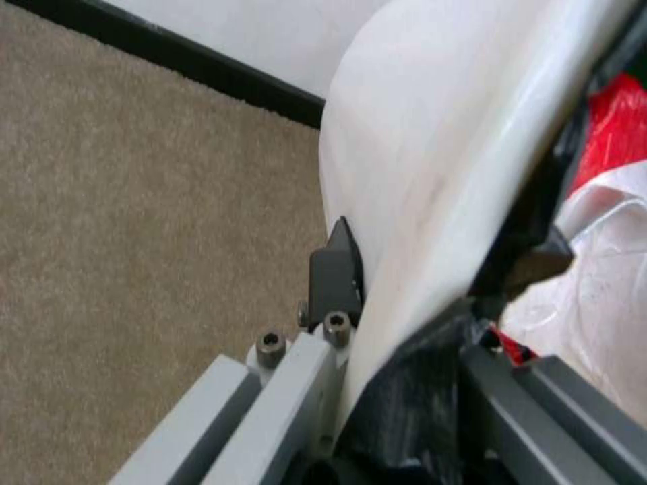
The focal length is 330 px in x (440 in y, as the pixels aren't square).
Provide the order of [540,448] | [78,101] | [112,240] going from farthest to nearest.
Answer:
[78,101]
[112,240]
[540,448]

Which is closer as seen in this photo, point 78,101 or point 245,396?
point 245,396

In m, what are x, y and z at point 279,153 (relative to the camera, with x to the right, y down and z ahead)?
(-0.069, -0.106, 0.526)

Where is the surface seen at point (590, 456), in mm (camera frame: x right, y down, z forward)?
(55, 33, 67)

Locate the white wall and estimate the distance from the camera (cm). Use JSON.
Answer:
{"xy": [229, 30], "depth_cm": 46.8}

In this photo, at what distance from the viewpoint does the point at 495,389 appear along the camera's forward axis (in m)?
0.074

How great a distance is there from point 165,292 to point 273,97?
276 mm

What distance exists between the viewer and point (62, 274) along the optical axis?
369 mm

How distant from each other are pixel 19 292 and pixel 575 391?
1.553 feet

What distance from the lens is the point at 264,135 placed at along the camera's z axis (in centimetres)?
52.4

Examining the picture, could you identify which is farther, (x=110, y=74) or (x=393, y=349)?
(x=110, y=74)

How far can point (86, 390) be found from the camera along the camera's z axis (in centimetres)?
35.0

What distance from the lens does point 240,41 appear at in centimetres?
47.9

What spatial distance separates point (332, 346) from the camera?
0.086 metres

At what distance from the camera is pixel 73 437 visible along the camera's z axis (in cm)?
33.5

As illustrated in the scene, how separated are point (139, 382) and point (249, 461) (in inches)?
14.82

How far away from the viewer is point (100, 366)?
0.360 meters

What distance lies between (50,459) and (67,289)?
13.1 centimetres
